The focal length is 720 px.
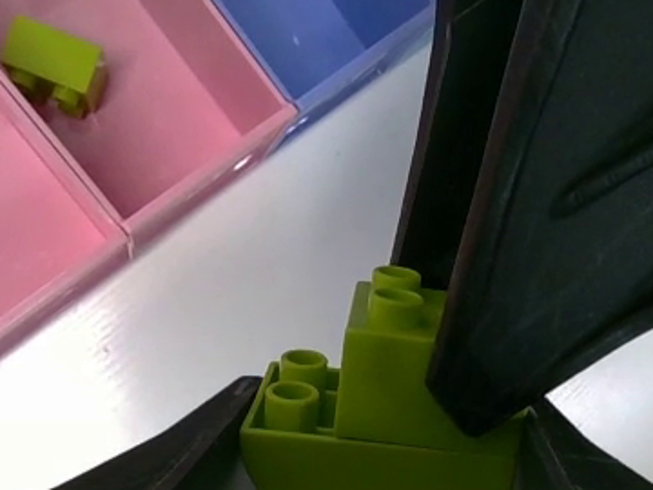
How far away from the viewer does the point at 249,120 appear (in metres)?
0.31

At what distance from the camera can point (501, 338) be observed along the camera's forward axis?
0.343ft

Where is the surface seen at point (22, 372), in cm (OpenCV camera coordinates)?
(-12.4, 5.3, 30.1)

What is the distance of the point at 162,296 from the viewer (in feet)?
1.04

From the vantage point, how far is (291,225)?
335 mm

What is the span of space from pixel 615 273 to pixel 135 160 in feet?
0.83

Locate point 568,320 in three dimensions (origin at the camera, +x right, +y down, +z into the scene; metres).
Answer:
(0.037, 0.011, 0.105)

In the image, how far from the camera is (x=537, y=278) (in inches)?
4.07

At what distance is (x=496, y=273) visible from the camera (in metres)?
0.10

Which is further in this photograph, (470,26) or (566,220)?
(470,26)

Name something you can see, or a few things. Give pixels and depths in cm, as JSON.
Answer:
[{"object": "lime lego", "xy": [398, 376], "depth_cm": 11.5}]

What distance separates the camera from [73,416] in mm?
304

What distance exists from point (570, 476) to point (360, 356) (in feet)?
0.13

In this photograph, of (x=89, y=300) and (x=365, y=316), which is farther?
(x=89, y=300)

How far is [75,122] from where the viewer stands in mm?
316

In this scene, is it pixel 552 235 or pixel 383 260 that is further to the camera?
pixel 383 260

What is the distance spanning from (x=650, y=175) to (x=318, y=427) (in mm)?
69

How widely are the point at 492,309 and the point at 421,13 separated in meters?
0.20
